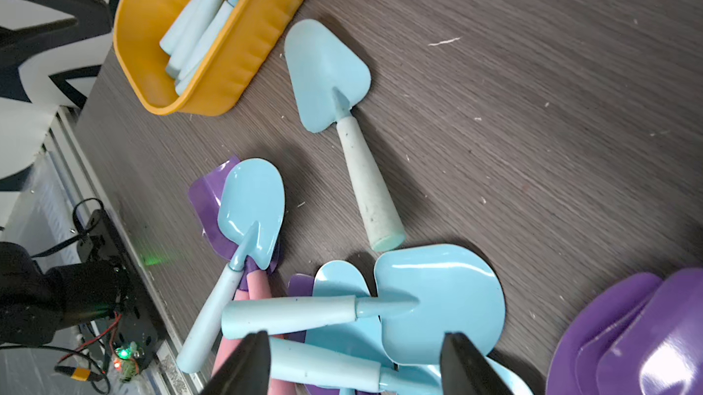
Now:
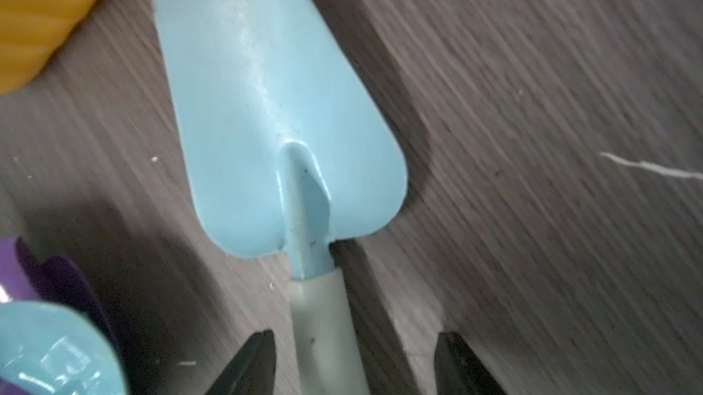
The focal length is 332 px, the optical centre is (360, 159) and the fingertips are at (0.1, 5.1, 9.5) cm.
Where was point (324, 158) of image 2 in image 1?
[344, 85]
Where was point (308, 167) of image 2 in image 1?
[339, 91]
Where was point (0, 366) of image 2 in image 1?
[222, 224]
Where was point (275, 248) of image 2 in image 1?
[330, 123]
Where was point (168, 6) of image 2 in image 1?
[290, 48]
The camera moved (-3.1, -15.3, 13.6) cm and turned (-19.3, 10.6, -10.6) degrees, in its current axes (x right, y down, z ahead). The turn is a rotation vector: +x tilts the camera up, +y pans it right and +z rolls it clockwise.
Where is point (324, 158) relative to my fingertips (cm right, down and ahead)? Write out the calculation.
Same point in image 1: (344, 85)
Lens distortion: small
Corrected for the turn = (344, 85) rotated by (19.3, -10.6, 10.6) degrees = (302, -59)
Parallax in y = -59 - 158 = -217 px
Pixels from centre = -59 - 159 = -218 px
Depth = (focal length * move down - pixels from centre * move ahead) / parallax = (332 * (-15.3) - (-218) * 13.6) / (-217) = (-5079.6 - (-2964.8)) / (-217) = -2114.8 / (-217) = 9.7 cm
Right of the camera = (x - centre x) * depth / focal length = (324 - 360) * 9.7 / 332 = -1.1 cm
Down from the camera = (y - centre y) * depth / focal length = (158 - 159) * 9.7 / 332 = 0.0 cm
From the fingertips = (right, down, depth) - fingertips = (-1.1, 0.0, 9.7) - (0.1, 5.1, 9.5) = (-1.2, -5.1, 0.2) cm
If I closed now, would that point be between the fingertips? no
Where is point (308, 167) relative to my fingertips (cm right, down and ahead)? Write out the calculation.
Same point in image 1: (339, 91)
Lens distortion: small
Corrected for the turn = (339, 91) rotated by (19.3, -10.6, 10.6) degrees = (295, -53)
Parallax in y = -53 - 167 = -220 px
Pixels from centre = -53 - 159 = -212 px
Depth = (focal length * move down - pixels from centre * move ahead) / parallax = (332 * (-15.3) - (-212) * 13.6) / (-220) = (-5079.6 - (-2883.2)) / (-220) = -2196.4 / (-220) = 10.0 cm
Right of the camera = (x - centre x) * depth / focal length = (308 - 360) * 10.0 / 332 = -1.6 cm
Down from the camera = (y - centre y) * depth / focal length = (167 - 159) * 10.0 / 332 = 0.2 cm
From the fingertips = (right, down, depth) - fingertips = (-1.6, 0.2, 10.0) - (0.1, 5.1, 9.5) = (-1.7, -4.9, 0.5) cm
If I closed now, would that point be between the fingertips? no
